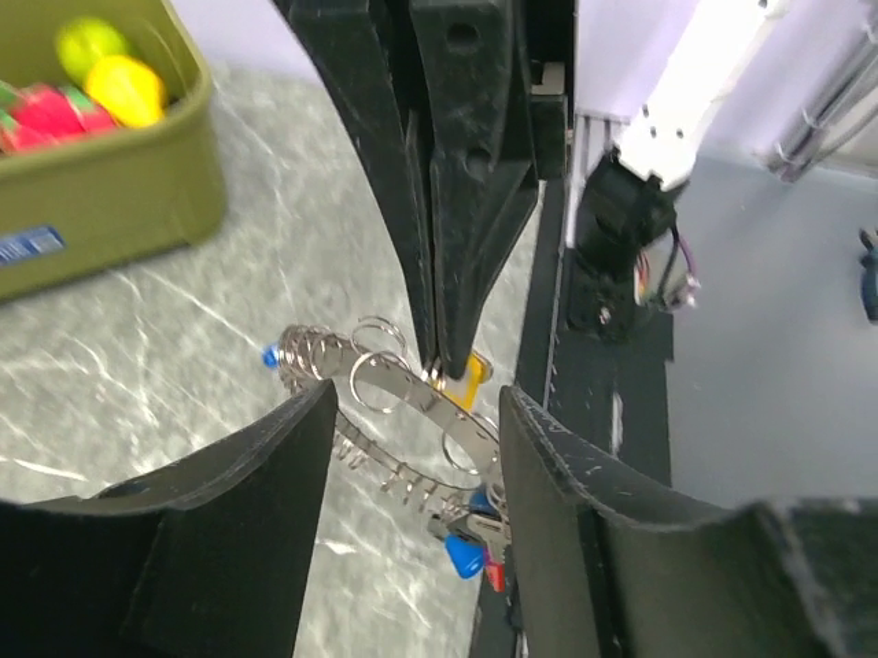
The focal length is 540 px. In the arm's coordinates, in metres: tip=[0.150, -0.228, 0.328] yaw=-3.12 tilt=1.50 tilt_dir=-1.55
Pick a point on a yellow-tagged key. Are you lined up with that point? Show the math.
Yellow-tagged key: at (461, 391)
Where the gripper would land, going straight down: (401, 598)
Gap right in the picture ≈ 0.018 m
Gap up in the picture ≈ 0.026 m
Picture right, in the arm's axes = (cos(yaw), sin(yaw)) = (cos(-3.12), sin(-3.12)) = (-1.000, -0.022)
Picture up, in the arm's axes = (-sin(yaw), cos(yaw)) = (0.022, -1.000)
Move = gap right × picture right + gap up × picture up = 0.018 × (-1.000, -0.022) + 0.026 × (0.022, -1.000) = (-0.017, -0.026) m
New position = tip + move = (0.150, -0.228) + (-0.017, -0.026) = (0.133, -0.254) m
Length of the move = √((-0.017)² + (-0.026)²) = 0.031 m
Lined up (within 0.02 m)? 0.031 ≥ 0.02, so no
